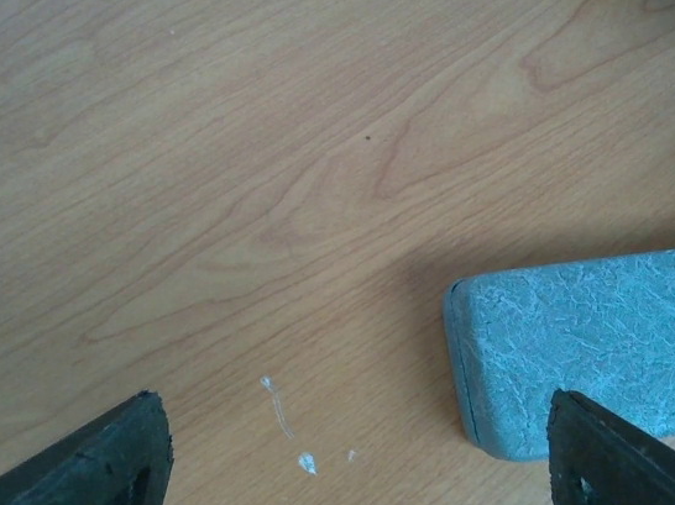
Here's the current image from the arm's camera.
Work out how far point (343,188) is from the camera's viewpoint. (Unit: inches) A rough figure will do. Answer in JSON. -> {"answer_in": 9}
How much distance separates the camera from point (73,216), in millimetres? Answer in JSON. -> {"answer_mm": 211}
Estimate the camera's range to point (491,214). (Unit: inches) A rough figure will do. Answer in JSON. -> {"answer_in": 9}
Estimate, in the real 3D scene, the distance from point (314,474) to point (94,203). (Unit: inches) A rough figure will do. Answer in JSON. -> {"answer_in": 6}
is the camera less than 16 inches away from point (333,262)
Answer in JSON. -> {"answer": true}
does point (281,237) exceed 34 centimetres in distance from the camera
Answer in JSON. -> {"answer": false}
